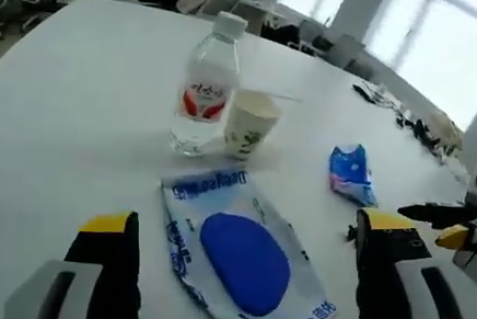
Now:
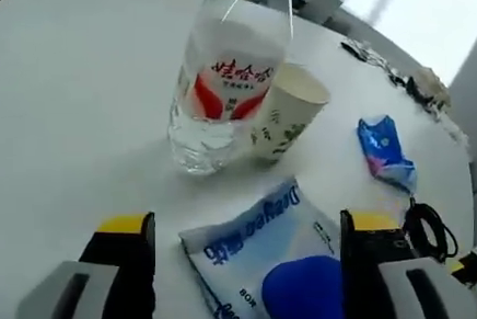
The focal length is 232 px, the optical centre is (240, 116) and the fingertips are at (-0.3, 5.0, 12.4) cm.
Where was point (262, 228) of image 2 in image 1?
[214, 190]
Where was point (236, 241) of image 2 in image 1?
[194, 191]
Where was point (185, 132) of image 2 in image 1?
[178, 124]
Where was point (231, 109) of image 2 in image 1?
[202, 111]
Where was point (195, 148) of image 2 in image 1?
[183, 136]
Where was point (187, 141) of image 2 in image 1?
[179, 131]
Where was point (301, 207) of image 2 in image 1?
[246, 186]
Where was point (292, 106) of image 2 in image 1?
[248, 118]
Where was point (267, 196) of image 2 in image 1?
[219, 170]
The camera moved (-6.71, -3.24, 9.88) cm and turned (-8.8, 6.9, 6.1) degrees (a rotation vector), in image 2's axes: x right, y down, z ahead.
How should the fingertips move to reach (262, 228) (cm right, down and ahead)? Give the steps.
Same point in image 1: (214, 190)
Lens distortion: too large to triangulate
Depth ≈ 15.0 cm
Right of the camera ≈ 1.6 cm
Down from the camera ≈ 8.0 cm
Offset = (right, down, depth) - fingertips = (1.6, 8.0, 15.0) - (-0.3, 5.0, 12.4) = (1.9, 3.0, 2.6) cm
Between the fingers? no
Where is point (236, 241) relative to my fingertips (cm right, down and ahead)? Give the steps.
Same point in image 1: (194, 191)
Lens distortion: too large to triangulate
Depth ≈ 13.4 cm
Right of the camera ≈ -0.2 cm
Down from the camera ≈ 8.1 cm
Offset = (right, down, depth) - fingertips = (-0.2, 8.1, 13.4) - (-0.3, 5.0, 12.4) = (0.1, 3.1, 1.0) cm
Between the fingers? no
